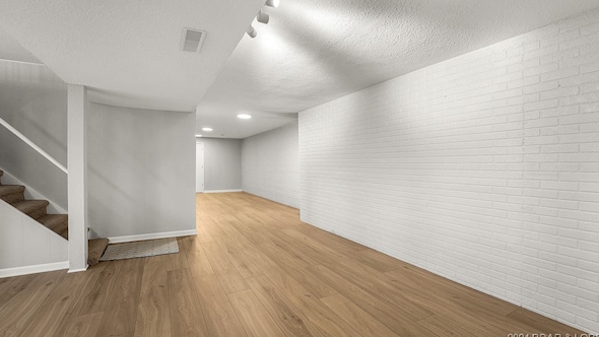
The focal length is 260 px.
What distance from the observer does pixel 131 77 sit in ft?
9.24

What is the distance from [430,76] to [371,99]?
100 centimetres

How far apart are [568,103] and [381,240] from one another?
8.40 feet

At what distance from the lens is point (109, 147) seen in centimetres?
426

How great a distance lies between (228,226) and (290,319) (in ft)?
11.1

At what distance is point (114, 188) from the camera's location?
4.28 metres

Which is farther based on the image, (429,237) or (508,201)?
(429,237)

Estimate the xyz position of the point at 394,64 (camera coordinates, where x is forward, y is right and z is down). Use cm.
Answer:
(307, 114, -124)

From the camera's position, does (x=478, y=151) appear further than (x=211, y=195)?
No

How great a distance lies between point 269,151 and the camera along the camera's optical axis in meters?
9.20

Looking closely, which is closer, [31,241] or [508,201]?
[508,201]

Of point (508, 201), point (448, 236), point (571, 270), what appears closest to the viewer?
point (571, 270)

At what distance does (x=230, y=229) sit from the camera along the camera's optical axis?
197 inches

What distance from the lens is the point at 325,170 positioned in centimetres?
512

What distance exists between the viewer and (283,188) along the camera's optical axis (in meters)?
8.32

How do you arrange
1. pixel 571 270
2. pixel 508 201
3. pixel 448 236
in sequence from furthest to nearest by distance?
pixel 448 236 > pixel 508 201 > pixel 571 270

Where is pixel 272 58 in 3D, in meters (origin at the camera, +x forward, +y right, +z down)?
(2.92, -0.30, -1.24)

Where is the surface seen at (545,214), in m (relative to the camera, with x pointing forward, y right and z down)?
(2.18, 2.10, 0.39)

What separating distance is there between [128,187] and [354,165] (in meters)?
3.76

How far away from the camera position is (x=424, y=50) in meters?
2.68

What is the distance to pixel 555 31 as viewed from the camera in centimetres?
212

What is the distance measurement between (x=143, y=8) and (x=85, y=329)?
7.70ft

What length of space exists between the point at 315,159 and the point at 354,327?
146 inches
